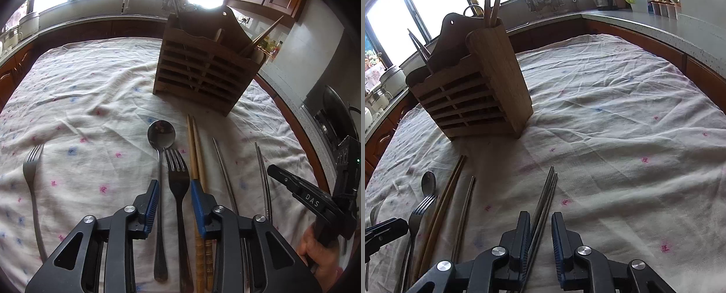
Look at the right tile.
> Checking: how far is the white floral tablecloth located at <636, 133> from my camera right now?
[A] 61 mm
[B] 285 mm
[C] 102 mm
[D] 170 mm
[D] 170 mm
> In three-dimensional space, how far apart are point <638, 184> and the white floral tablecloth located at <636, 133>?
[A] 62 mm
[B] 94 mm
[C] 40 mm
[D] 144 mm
[A] 62 mm
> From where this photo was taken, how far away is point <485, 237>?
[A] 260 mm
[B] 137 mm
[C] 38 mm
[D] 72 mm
[B] 137 mm
